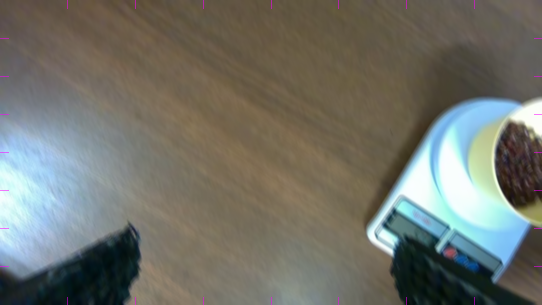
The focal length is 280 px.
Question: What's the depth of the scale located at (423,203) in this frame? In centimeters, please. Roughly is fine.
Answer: Approximately 31 centimetres

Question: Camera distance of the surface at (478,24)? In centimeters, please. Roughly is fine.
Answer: Approximately 35 centimetres

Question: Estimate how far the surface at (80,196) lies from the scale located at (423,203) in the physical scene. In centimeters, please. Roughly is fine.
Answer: Approximately 39 centimetres

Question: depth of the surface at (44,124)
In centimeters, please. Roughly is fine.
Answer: Approximately 31 centimetres

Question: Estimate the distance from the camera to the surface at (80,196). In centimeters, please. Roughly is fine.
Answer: Approximately 31 centimetres

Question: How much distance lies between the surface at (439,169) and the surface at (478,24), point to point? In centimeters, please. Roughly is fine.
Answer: Approximately 20 centimetres

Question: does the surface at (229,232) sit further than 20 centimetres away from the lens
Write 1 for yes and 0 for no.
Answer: 1

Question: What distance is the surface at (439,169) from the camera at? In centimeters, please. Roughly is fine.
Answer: Approximately 30 centimetres

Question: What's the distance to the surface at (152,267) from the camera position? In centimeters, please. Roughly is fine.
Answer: Approximately 31 centimetres

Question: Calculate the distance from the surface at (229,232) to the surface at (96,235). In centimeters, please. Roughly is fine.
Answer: Approximately 15 centimetres

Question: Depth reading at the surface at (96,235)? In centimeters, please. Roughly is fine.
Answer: Approximately 31 centimetres

